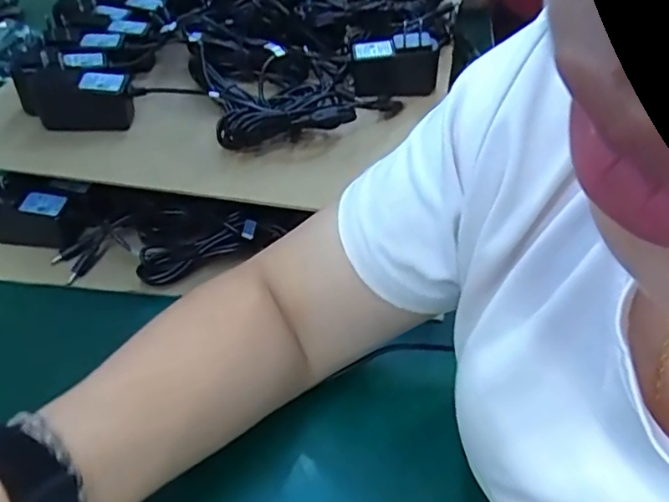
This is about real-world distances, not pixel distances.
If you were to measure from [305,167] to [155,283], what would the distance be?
0.141 metres

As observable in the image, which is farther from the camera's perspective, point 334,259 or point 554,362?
point 334,259

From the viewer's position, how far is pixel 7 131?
48.3cm

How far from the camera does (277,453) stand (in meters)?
0.357

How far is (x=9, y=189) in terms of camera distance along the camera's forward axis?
45.2cm

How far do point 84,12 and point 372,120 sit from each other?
279mm

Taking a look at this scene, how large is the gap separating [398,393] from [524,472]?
6.00 inches

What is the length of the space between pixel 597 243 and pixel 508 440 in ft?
0.280

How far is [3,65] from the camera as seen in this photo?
0.692 metres

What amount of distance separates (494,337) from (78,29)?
448 mm

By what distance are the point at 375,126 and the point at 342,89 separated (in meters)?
0.055

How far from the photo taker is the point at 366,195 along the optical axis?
29.2 centimetres

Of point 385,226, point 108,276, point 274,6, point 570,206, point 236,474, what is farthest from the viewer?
point 274,6

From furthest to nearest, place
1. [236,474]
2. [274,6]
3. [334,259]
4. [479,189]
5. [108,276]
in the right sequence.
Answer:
1. [274,6]
2. [108,276]
3. [236,474]
4. [334,259]
5. [479,189]

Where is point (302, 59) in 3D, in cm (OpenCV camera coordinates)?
(-2.7, -15.9, 49.4)

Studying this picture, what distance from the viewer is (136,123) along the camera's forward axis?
46.5 cm

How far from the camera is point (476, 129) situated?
0.240 m

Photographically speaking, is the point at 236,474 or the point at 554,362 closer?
the point at 554,362

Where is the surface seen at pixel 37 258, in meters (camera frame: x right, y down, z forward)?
(-0.234, 0.006, 0.467)

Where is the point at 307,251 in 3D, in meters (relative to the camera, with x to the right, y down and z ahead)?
(-0.015, 0.000, 0.329)

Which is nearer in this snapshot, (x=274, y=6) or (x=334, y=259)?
(x=334, y=259)

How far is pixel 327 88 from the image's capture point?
1.676ft

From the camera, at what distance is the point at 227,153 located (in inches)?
17.89
